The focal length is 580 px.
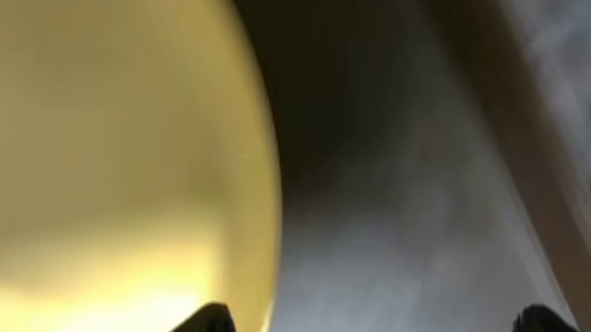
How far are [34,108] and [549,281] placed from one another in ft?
0.427

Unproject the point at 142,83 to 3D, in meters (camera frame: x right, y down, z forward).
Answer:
(-0.033, -0.018, 0.131)

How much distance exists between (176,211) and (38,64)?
0.043 meters

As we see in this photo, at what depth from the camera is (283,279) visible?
0.140m

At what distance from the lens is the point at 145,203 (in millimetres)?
133

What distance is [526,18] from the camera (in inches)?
5.25

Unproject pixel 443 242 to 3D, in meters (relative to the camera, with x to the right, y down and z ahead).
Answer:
(0.037, 0.019, 0.142)

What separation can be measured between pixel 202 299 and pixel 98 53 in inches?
2.31

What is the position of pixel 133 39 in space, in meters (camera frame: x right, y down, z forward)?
(-0.035, -0.028, 0.130)

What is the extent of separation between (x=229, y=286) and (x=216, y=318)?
0.125ft

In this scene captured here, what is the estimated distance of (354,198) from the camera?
0.139 metres

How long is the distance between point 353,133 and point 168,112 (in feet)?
0.139

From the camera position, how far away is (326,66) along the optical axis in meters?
0.135

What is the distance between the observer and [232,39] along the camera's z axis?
5.11 inches

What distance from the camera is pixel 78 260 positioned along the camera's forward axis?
5.25 inches

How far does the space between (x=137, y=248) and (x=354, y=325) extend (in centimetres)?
5.4

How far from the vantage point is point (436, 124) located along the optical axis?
0.139 meters

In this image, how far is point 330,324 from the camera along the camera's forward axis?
142 millimetres
